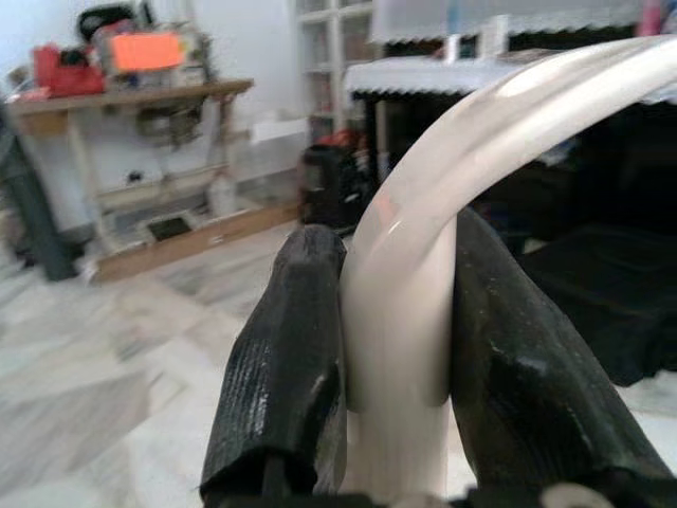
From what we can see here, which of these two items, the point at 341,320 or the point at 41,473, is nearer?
the point at 341,320

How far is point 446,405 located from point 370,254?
35 millimetres

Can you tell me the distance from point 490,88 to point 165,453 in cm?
111.6

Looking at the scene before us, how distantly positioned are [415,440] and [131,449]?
1118 mm

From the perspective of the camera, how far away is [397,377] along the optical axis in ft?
0.236

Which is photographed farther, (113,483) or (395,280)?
(113,483)

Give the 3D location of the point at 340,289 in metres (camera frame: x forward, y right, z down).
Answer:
(0.071, 0.000, 0.007)

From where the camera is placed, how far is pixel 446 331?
0.069m

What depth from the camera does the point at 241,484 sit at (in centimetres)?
7.5

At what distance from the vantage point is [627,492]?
7.0 centimetres

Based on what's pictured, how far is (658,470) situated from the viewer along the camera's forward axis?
7.1cm

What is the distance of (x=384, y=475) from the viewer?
0.081 meters

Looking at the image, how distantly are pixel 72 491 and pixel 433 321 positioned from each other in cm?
114.0

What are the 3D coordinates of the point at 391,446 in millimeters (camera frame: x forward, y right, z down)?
(78, 9, 37)

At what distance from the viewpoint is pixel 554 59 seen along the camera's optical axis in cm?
6.6

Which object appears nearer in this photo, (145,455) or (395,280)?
(395,280)

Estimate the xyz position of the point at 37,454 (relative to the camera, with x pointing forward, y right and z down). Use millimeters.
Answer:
(978, -703, 485)

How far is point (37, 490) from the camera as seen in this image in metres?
0.904

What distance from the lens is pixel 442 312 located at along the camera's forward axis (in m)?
0.067
